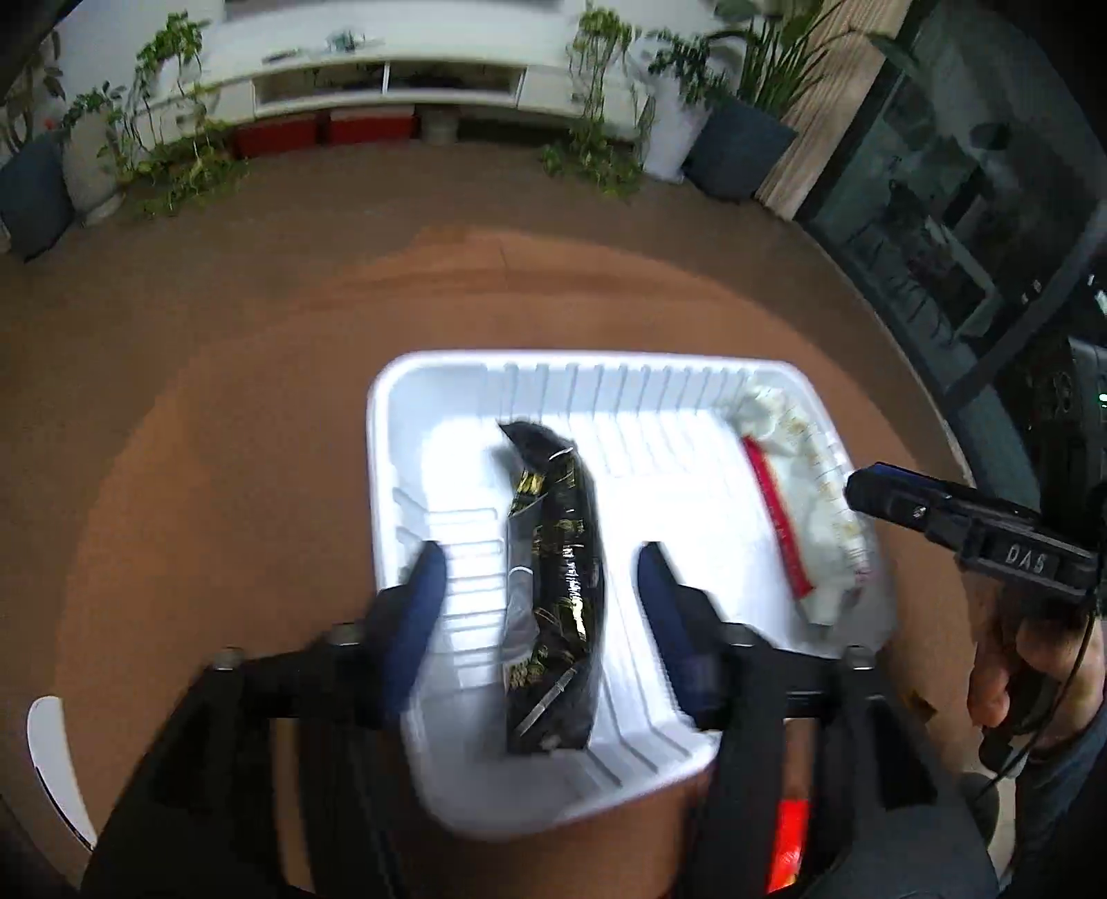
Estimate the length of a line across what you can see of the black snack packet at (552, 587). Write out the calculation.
True size: about 3.3 cm
Opposite edges: (508, 587), (604, 587)
Apparent size = 604 - 508 = 96 px
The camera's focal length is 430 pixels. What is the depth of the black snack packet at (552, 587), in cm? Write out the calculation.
Distance from the camera = focal length * true size / apparent size = 430 * 3.3 / 96 = 14.8 cm
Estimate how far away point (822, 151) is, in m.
1.426
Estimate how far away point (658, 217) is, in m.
1.361
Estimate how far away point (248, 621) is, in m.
0.143
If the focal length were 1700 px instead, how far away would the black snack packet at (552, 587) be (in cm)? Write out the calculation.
Distance from the camera = focal length * true size / apparent size = 1700 * 3.3 / 96 = 58.4 cm
